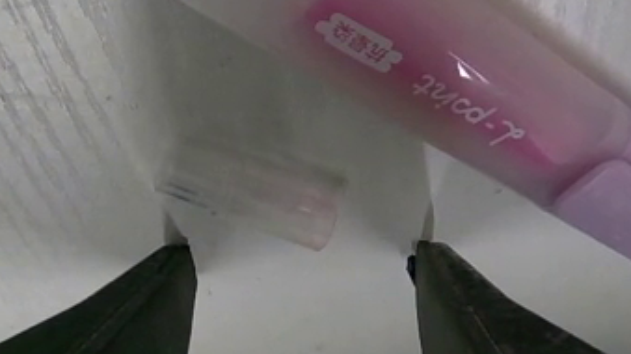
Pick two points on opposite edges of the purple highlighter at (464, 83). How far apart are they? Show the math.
Real size ≈ 2.3 cm
Opposite edges: (428, 139), (510, 15)
Apparent size = √((510 − 428)² + (139 − 15)²) = 149 px
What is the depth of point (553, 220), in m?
0.15
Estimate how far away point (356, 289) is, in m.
0.16
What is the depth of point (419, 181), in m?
0.14
